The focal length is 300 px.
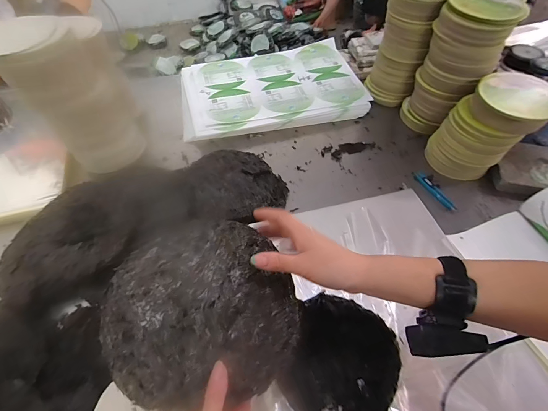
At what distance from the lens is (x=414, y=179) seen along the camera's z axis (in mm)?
732

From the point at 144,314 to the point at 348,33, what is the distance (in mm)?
2340

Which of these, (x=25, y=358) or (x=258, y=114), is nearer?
(x=25, y=358)

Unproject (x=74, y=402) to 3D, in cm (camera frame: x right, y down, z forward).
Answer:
(-29.5, 29.0, 45.3)

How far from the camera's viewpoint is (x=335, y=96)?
0.852 m

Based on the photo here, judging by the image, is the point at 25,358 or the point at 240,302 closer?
the point at 240,302

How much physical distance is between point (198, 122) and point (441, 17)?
62.1 cm

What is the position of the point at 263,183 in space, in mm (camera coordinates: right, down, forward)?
(-25, -51, 692)

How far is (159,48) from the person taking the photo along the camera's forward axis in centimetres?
238.4

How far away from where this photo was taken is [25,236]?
0.586 metres

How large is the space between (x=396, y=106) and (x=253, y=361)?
0.790 metres

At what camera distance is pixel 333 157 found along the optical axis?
2.547 ft

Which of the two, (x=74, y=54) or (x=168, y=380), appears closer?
(x=168, y=380)

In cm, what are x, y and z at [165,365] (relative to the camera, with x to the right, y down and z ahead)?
(-10.9, 15.9, 30.5)

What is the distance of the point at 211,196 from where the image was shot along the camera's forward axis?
2.117 ft

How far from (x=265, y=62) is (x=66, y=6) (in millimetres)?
562

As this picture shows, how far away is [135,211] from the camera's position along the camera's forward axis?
0.590m

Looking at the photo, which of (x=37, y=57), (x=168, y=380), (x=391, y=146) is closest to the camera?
(x=168, y=380)

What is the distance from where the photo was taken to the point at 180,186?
630mm

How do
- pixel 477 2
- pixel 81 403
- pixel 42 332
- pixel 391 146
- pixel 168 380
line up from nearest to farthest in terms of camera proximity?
pixel 168 380 → pixel 81 403 → pixel 42 332 → pixel 477 2 → pixel 391 146

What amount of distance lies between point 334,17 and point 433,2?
6.652 feet

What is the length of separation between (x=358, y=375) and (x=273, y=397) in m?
0.123

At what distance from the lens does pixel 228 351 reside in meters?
0.323
